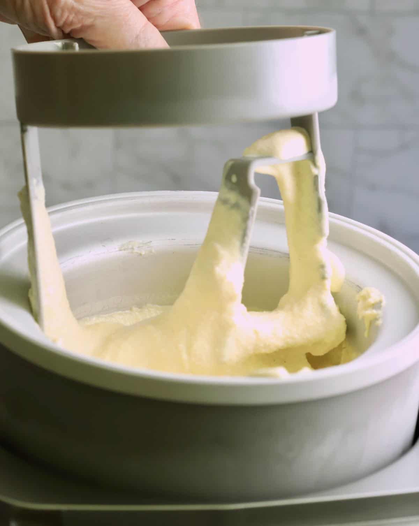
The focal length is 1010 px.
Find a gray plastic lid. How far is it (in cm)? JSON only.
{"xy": [180, 79], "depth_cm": 39.8}
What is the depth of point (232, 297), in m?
0.446
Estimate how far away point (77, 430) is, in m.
0.415
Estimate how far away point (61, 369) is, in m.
0.406
